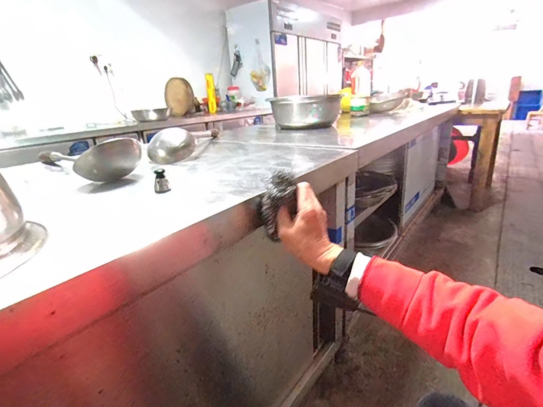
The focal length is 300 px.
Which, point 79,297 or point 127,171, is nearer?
point 127,171

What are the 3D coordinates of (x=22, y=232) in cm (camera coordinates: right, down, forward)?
(-30.8, 3.6, 37.5)

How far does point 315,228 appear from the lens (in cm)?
46.0

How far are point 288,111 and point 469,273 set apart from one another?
4.137ft

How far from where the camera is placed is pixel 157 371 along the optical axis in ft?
2.815

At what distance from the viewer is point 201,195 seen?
0.515m

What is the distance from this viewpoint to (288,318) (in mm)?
1005

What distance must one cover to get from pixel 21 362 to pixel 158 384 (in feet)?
1.084

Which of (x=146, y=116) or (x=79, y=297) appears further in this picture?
(x=146, y=116)

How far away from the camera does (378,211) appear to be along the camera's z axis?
1.459 metres

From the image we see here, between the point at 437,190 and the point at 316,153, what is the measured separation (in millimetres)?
1740

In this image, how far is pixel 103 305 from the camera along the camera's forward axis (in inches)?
33.28

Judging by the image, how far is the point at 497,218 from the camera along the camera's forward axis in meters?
2.104

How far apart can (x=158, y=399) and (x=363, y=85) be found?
1.670m

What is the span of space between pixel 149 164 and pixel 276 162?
33.3cm

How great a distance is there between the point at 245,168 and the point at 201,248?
1.542 ft

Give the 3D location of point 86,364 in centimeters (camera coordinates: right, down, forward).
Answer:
(-47.0, 40.9, 76.8)

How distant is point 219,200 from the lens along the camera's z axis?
476 millimetres

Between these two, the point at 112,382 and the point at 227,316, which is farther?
the point at 227,316

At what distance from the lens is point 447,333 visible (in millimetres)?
356

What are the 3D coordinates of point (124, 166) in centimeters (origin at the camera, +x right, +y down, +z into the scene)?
(-29.7, -7.5, 61.0)

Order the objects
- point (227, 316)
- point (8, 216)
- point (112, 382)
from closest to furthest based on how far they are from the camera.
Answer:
point (8, 216) < point (112, 382) < point (227, 316)

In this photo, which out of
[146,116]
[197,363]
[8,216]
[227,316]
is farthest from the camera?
[146,116]
